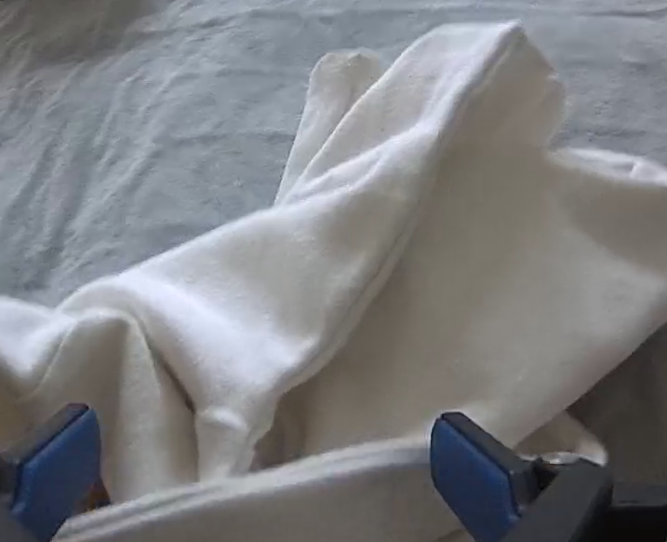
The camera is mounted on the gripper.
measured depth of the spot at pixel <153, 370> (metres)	0.170
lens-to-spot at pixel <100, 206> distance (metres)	0.315
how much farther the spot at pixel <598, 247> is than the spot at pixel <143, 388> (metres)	0.038
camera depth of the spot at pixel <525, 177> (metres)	0.198
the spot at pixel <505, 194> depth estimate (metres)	0.193
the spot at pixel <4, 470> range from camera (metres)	0.090
